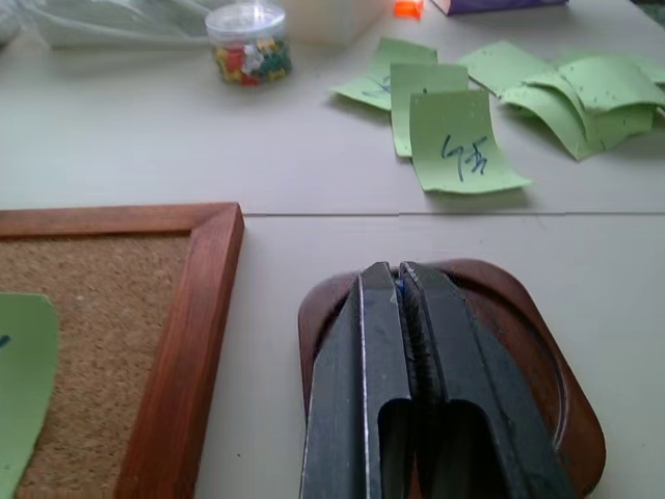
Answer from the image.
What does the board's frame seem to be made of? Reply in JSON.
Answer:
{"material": "wood"}
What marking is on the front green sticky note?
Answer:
Dark blue handwriting
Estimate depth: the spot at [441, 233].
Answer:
200 millimetres
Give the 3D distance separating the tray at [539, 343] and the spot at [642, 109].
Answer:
195 millimetres
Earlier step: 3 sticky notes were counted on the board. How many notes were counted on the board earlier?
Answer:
3 sticky notes
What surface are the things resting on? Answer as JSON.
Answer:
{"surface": "white tabletop"}
